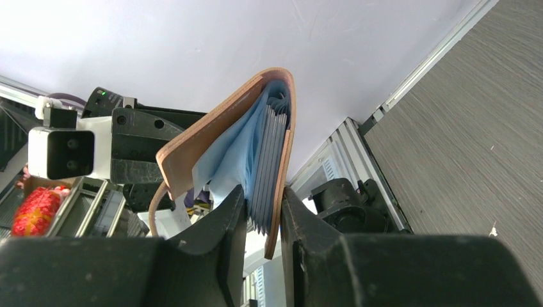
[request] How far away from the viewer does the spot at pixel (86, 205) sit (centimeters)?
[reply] 376.1
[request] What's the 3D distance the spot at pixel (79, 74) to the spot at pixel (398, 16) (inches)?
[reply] 27.1
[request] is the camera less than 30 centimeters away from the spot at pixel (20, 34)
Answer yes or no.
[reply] no
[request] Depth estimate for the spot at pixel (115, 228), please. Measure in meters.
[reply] 3.626
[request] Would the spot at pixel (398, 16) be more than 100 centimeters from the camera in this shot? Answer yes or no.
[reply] no
